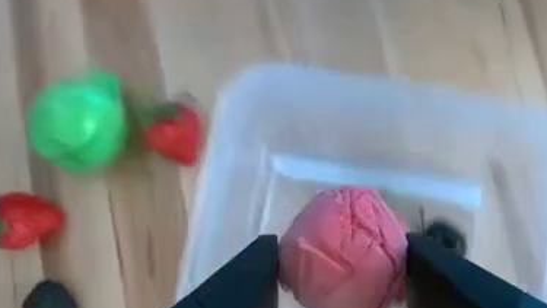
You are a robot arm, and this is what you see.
Q: To reach where the pink ball sits, must the dark berry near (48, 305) move closer to the camera or farther from the camera?
A: closer
Q: Compared with the pink ball, is the dark berry further right or left in the photo?
A: left
Q: Which is it in the photo: is the dark berry up or down from the pink ball?
A: down
